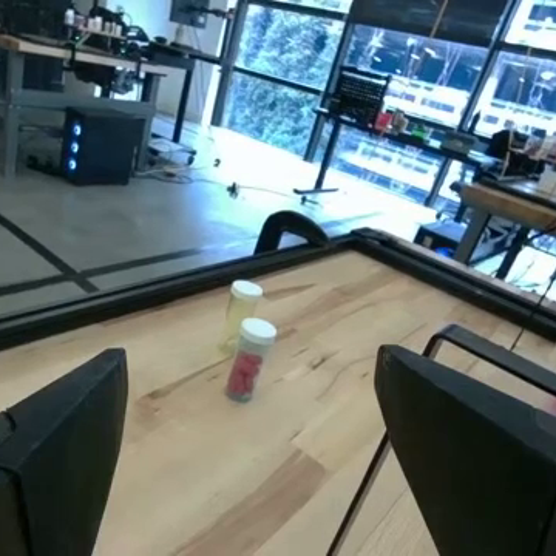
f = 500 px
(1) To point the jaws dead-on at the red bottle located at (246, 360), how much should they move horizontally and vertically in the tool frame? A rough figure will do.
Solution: 2 centimetres to the right and 13 centimetres down
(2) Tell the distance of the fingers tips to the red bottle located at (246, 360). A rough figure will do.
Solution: approximately 27 centimetres
